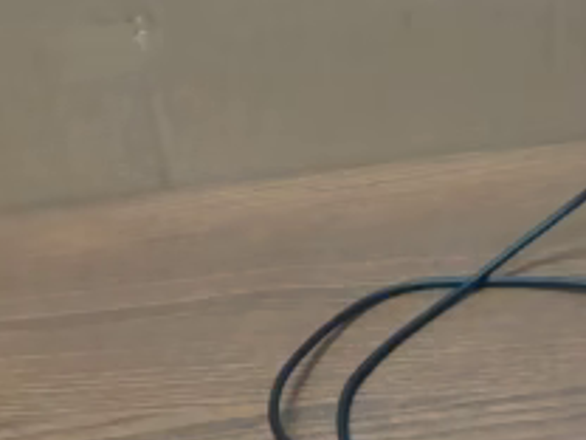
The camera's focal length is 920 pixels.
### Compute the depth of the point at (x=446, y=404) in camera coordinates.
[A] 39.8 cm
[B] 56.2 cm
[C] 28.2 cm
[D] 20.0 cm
A

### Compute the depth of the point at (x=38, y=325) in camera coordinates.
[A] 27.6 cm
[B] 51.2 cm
B

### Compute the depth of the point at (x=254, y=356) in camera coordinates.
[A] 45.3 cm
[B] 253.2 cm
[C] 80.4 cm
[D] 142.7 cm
A

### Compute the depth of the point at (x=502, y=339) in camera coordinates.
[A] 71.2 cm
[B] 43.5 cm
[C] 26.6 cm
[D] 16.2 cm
B

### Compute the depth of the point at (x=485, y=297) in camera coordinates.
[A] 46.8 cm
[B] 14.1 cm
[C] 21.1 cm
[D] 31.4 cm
A

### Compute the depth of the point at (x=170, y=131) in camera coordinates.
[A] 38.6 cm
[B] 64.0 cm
B

